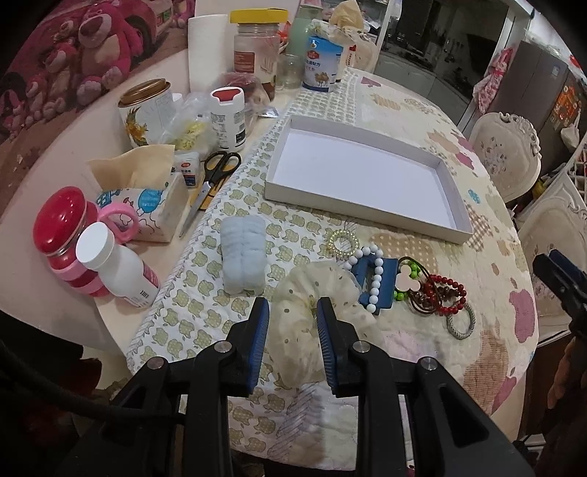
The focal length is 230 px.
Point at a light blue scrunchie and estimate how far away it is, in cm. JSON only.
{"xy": [243, 255], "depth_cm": 21.4}
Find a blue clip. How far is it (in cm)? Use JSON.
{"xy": [385, 297], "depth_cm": 21.9}
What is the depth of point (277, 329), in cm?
17.9
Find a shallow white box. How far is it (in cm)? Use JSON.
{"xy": [455, 191], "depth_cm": 34.1}
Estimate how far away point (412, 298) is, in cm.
23.9
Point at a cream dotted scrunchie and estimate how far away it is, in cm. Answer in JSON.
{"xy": [305, 294], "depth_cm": 20.8}
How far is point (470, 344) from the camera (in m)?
0.22
